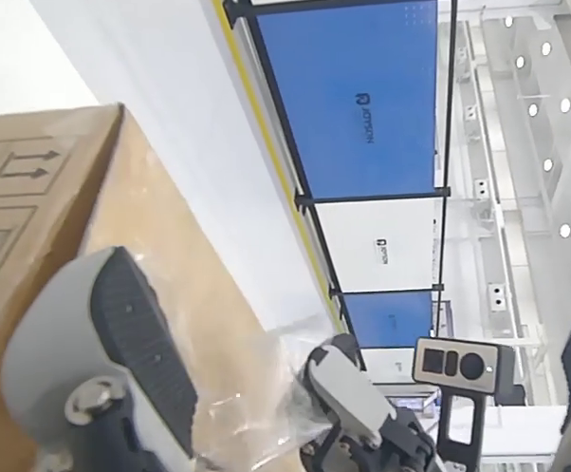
From the surface at (157, 197) to the surface at (97, 5) it is 145.9 cm.
The distance from the camera to the surface at (15, 69) comes out to 35.9 cm.
Comparing the surface at (157, 197) with the surface at (117, 210), the nearer to the camera is the surface at (117, 210).
